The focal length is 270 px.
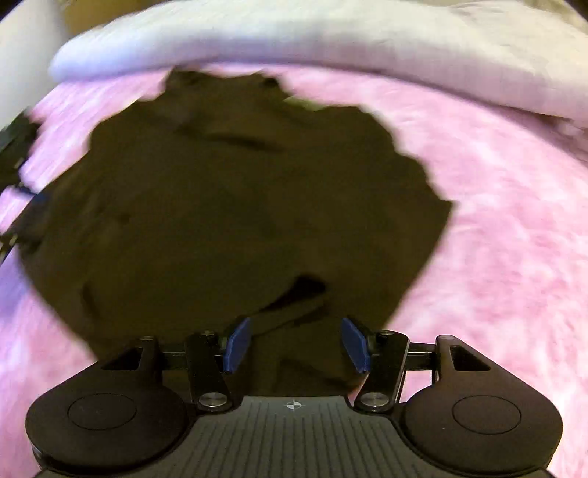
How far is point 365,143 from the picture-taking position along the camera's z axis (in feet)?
0.83

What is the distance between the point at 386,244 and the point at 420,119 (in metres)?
0.18

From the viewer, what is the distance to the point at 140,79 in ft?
1.18

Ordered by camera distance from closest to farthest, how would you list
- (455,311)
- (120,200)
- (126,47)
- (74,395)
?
(74,395), (455,311), (120,200), (126,47)

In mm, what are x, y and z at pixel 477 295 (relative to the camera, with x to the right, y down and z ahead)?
(144, 31, 169)

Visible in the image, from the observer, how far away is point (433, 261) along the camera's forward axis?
0.19m

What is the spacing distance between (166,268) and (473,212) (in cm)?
26.4

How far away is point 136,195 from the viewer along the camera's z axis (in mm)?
233

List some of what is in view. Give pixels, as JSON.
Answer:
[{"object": "rolled white-grey quilt", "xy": [331, 44]}]

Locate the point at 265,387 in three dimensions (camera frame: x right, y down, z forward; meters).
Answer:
(-0.011, 0.076, 0.143)

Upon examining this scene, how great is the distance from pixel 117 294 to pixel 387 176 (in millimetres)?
253

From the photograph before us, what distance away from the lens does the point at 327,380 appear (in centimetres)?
14.4

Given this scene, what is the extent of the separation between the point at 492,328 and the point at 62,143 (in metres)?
0.57

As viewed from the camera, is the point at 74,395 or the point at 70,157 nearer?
the point at 74,395

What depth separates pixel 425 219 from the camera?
0.684ft

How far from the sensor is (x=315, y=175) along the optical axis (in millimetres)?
236

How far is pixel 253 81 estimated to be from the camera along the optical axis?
311 mm
